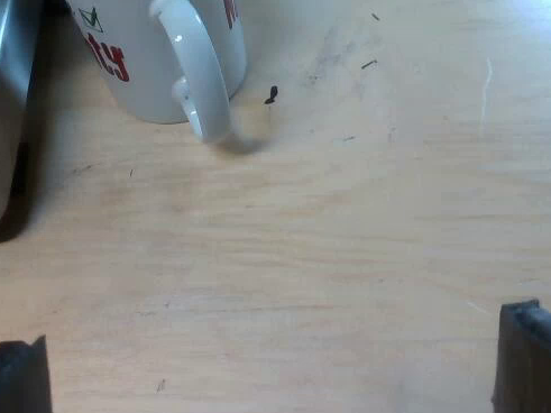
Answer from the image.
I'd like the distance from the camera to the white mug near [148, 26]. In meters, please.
Estimated at 0.309 m.

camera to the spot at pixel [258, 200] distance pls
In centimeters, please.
Close to 33.7 cm.

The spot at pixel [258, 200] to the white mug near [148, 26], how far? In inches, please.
About 3.8 in.

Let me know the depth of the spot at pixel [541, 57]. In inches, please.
Approximately 14.3 in.

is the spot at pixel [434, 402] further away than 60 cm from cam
no

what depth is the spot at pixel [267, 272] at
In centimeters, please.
The spot at pixel [267, 272] sits about 31.4 cm away.

